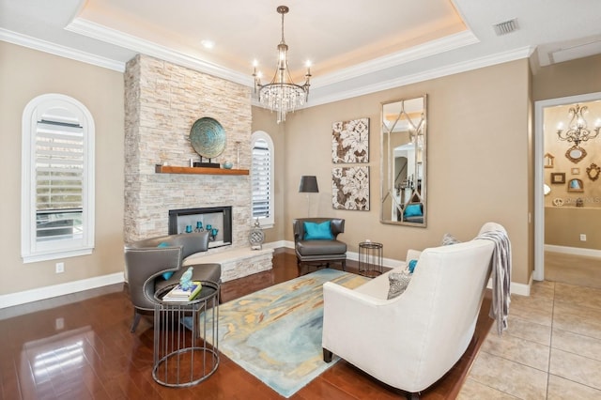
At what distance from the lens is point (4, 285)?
138 inches

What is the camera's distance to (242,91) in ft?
17.4

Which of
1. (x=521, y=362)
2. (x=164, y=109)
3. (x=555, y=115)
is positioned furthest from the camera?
(x=555, y=115)

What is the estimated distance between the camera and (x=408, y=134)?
4.93 m

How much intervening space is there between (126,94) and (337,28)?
3.20 m

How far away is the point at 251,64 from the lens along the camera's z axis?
511 centimetres

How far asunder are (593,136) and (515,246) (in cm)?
427

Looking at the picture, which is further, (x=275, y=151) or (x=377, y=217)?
(x=275, y=151)

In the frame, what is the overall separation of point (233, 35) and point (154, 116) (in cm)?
160

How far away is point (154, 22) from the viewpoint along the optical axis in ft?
12.6

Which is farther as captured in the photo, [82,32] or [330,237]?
[330,237]

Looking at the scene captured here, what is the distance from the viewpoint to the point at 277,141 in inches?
264

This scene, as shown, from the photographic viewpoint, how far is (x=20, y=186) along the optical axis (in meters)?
3.59

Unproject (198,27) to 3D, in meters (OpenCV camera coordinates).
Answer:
(-1.36, -2.29, 3.93)

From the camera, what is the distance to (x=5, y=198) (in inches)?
138

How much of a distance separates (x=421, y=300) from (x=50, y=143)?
4632 millimetres

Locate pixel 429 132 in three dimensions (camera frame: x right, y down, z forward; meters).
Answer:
(2.06, -1.07, 4.70)

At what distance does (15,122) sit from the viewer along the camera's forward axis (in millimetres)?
3553

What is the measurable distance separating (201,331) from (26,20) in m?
3.88

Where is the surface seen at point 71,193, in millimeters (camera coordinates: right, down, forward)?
(-3071, -82, 3963)

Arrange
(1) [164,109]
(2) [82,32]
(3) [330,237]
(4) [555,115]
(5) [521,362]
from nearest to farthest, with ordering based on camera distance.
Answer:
(5) [521,362]
(2) [82,32]
(1) [164,109]
(3) [330,237]
(4) [555,115]

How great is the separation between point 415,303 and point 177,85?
437 cm

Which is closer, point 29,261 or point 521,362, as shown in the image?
point 521,362
